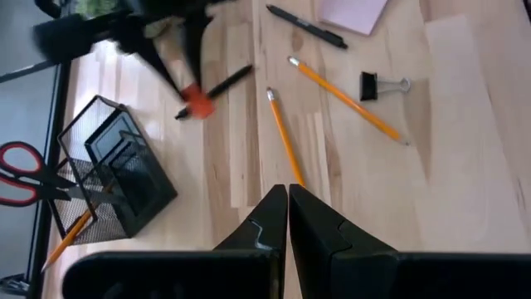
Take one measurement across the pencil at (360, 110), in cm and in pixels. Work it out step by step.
True size: about 19.0 cm
Edges: (288, 58), (408, 144)
Apparent size = sqrt((408 - 288)^2 + (144 - 58)^2) = 148 px
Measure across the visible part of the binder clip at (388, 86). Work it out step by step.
True size: about 5.6 cm
Edges: (360, 86), (410, 86)
Apparent size = 410 - 360 = 50 px
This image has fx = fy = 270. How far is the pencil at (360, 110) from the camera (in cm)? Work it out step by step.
Depth = focal length * true size / apparent size = 270 * 19.0 / 148 = 34.7 cm
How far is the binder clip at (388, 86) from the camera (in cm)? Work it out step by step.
Depth = focal length * true size / apparent size = 270 * 5.6 / 50 = 30.2 cm
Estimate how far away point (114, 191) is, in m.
0.380
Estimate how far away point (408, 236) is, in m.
0.283
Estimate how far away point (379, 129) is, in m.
0.314
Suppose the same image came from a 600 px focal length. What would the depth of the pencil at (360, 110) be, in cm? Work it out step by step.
Depth = focal length * true size / apparent size = 600 * 19.0 / 148 = 77.0 cm
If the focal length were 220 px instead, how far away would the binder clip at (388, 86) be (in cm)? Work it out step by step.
Depth = focal length * true size / apparent size = 220 * 5.6 / 50 = 24.6 cm
